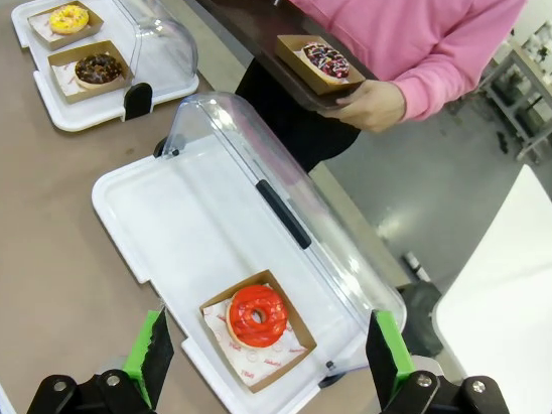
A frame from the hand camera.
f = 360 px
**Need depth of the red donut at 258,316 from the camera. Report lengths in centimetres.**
around 51.6 cm

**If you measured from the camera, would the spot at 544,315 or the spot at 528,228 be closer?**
the spot at 544,315

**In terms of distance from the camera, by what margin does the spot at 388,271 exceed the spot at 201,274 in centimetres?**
around 143.5 cm

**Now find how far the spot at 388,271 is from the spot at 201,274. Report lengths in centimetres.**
around 163.9 cm

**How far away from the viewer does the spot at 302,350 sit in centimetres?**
around 52.9 cm

